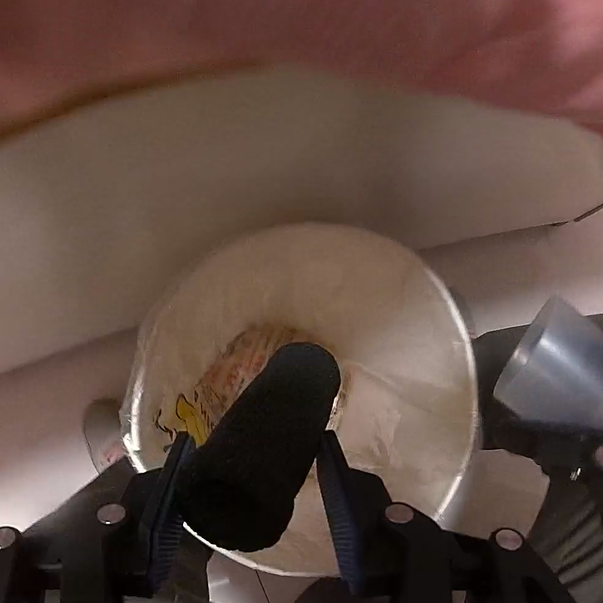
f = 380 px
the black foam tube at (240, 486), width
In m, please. 0.029
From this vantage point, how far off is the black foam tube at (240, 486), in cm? 8.4
